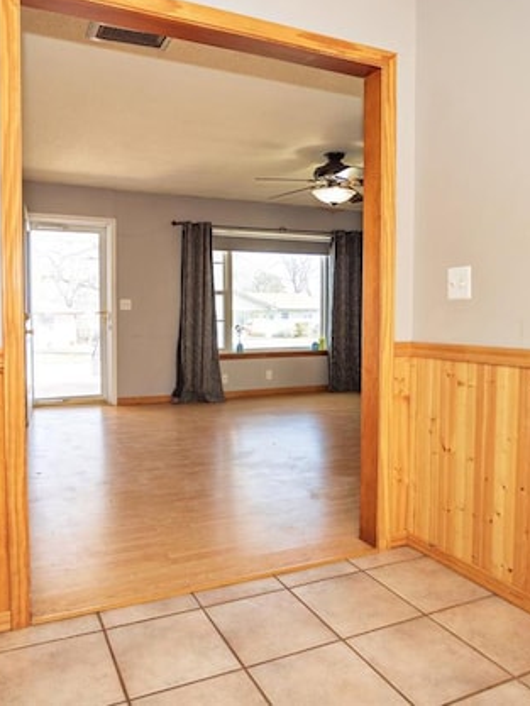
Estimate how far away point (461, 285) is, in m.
2.090
